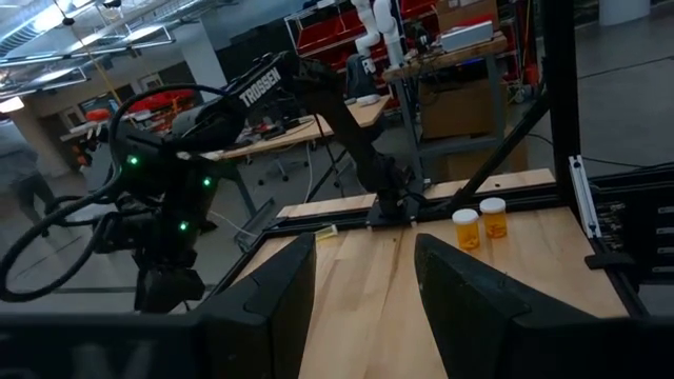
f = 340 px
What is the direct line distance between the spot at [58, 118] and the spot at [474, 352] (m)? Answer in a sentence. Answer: The distance from the spot at [58, 118] to the spot at [474, 352] is 6.478 m.
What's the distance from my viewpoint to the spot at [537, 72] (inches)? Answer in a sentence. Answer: The spot at [537, 72] sits 144.0 in from the camera.
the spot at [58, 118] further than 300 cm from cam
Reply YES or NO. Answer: YES
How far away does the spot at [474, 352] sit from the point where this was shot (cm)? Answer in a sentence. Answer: The camera sees the spot at [474, 352] at a depth of 7.1 cm.
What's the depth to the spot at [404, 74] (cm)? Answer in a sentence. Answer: From where the picture was taken, the spot at [404, 74] is about 219.5 cm away.
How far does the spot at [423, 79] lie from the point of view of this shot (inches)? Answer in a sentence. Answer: In camera coordinates, the spot at [423, 79] has a depth of 96.8 in.
